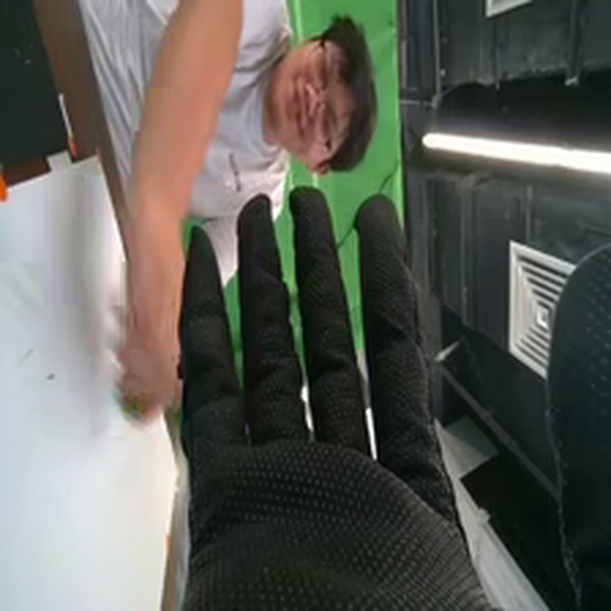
**Let me know the depth of the spot at pixel (478,323). Use metres.**
2.21 m

**I'm trying to figure out if the spot at pixel (530,421) or the spot at pixel (167,519) is closer to the camera. Which?**
the spot at pixel (167,519)

**Measure how much further back the spot at pixel (445,418) is relative to the spot at pixel (514,391). Use metres.**
0.98 m

